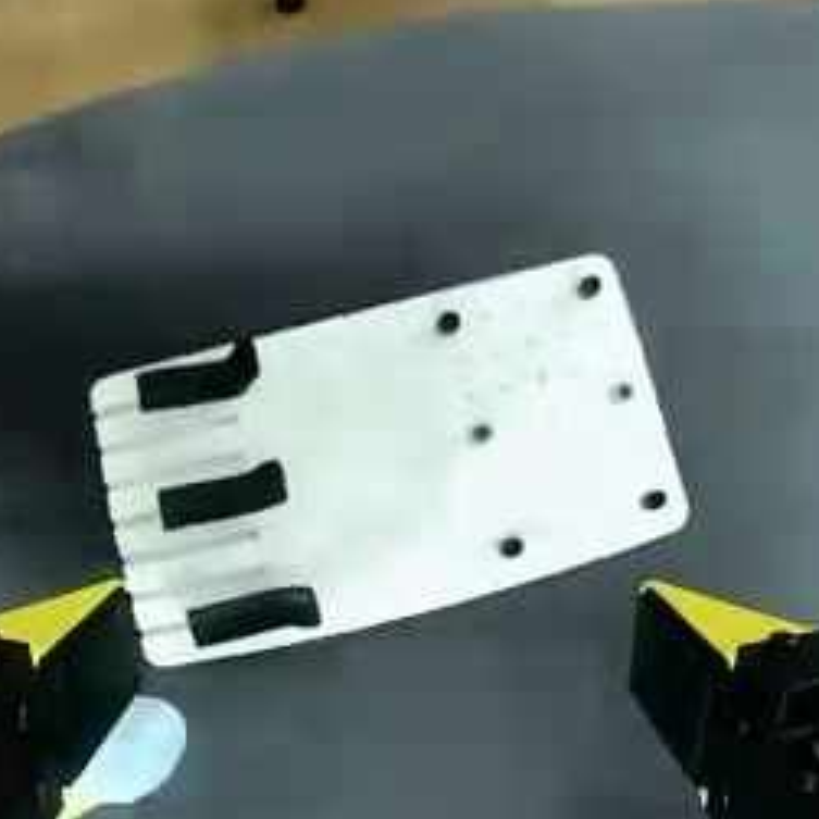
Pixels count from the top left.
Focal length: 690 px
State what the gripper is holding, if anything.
The gripper isn't holding anything; its fingers are open.
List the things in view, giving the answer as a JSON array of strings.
["white rectangular panel with dark slots and round holes", "black and yellow gripper fingers", "dark grey surface", "light blue rounded object", "tan wood-coloured area"]
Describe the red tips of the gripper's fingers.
The gripper's fingers have yellow tips, not red ones.
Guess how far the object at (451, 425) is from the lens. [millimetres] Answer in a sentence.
The object at (451, 425) sits about 353 millimetres away.
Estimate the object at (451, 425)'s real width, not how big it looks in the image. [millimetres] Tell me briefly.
Somewhere near 159 millimetres.
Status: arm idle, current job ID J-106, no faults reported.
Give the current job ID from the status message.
J-106
